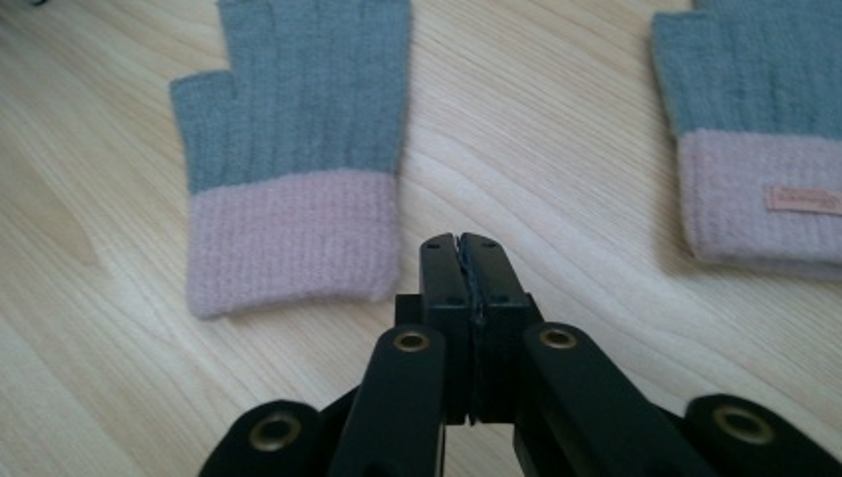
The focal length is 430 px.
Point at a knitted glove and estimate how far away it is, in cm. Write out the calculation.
Position in the image: (290, 120)
Endpoints: (187, 159), (396, 159)
Apparent span = 396 - 187 = 209 px
Physical span ~ 9.0 cm
Distance = focal length * physical span / apparent span = 430 * 9.0 / 209 = 18.5 cm
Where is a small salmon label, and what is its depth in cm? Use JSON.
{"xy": [793, 199], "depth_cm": 15.7}
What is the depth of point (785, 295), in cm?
16.6
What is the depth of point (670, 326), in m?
0.165
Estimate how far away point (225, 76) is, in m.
0.197
